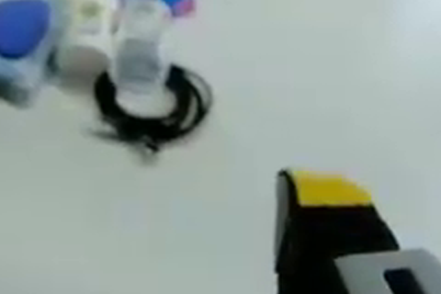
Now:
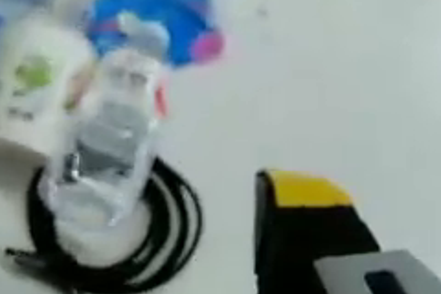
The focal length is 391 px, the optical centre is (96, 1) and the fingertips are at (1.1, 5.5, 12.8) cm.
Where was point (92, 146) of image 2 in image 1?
[129, 57]
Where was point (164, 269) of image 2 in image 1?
[192, 122]
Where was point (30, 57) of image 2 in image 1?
[86, 2]
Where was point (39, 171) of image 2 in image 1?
[102, 73]
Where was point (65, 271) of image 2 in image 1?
[130, 126]
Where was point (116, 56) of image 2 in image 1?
[135, 3]
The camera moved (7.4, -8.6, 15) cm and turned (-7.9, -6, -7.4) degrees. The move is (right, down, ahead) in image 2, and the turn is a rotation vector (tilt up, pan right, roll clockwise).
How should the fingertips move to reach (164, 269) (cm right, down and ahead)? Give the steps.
Match in image 1: (192, 122)
Lens distortion: too large to triangulate
Estimated depth ≈ 19.0 cm
Right of the camera ≈ 4.0 cm
Down from the camera ≈ 15.9 cm
From the fingertips = (right, down, depth) - fingertips = (4.0, 15.9, 19.0) - (1.1, 5.5, 12.8) = (2.9, 10.4, 6.2) cm
Between the fingers? no
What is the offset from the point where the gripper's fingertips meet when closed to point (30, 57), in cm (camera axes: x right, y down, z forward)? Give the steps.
Match in image 1: (86, 2)
Lens distortion: small
Without the rotation = (86, 2) rotated by (7.9, 6, 7.4) degrees = (131, -51)
Disparity in y = -51 - 57 = -108 px
Pixels from centre = -51 - 1 = -52 px
Depth = (focal length · move down - pixels from centre · move ahead) / disparity = (391 · (-8.6) - (-52) · 15) / (-108) = (-3362.6 - (-780)) / (-108) = -2582.6 / (-108) = 23.9 cm
Right of the camera = (x - centre x) · depth / focal length = (30 - 96) · 23.9 / 391 = -4.0 cm
Down from the camera = (y - centre y) · depth / focal length = (57 - 1) · 23.9 / 391 = 3.4 cm
From the fingertips = (right, down, depth) - fingertips = (-4.0, 3.4, 23.9) - (1.1, 5.5, 12.8) = (-5.1, -2.1, 11.1) cm
Between the fingers? no
